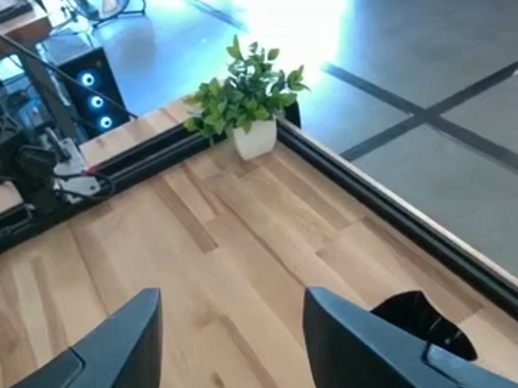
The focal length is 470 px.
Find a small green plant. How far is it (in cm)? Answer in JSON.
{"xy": [245, 99], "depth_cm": 62.9}
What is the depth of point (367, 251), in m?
0.55
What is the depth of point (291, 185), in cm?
65.9
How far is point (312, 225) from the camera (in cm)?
59.7
